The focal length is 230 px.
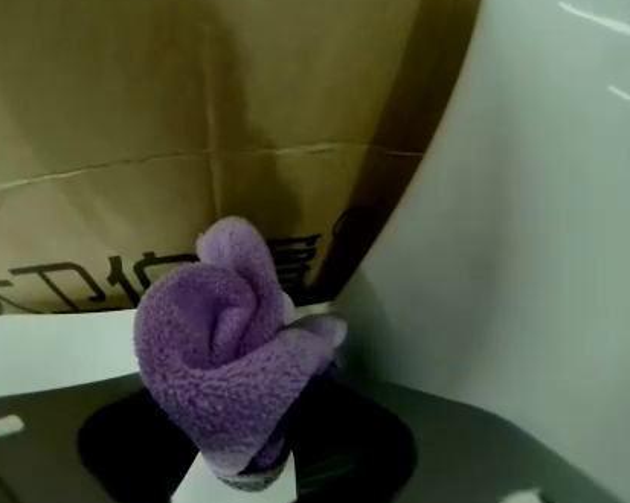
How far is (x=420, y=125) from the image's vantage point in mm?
123

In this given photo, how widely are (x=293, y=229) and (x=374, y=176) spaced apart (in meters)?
0.06

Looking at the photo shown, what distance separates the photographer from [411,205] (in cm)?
11.6

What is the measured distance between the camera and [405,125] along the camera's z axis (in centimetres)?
12.0

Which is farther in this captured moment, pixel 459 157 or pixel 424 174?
pixel 424 174

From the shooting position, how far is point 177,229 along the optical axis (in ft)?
0.39

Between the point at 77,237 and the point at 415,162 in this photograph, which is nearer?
the point at 77,237

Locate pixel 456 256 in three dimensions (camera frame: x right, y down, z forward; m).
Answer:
(0.059, 0.002, 0.093)

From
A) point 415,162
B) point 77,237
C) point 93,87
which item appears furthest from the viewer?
point 415,162

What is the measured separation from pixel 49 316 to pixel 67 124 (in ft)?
0.57

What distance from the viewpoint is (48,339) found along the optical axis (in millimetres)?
100

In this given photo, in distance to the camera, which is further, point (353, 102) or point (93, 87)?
point (353, 102)

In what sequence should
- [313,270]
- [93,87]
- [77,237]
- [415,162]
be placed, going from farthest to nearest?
[313,270], [415,162], [77,237], [93,87]

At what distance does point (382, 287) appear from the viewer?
0.15 meters

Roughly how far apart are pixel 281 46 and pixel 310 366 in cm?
11.4

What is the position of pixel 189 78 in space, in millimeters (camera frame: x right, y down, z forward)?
(-43, -65, 65)

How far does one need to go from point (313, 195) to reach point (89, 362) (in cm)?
20.3

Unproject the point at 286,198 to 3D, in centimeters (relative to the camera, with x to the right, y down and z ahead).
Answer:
(-1.6, -3.1, 13.3)

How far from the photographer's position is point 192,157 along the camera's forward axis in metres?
0.09

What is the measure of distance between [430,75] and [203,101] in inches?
4.29

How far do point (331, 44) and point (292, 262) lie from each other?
143 millimetres

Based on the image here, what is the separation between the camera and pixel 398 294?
13.3 centimetres

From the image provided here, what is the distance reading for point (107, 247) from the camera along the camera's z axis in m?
0.10
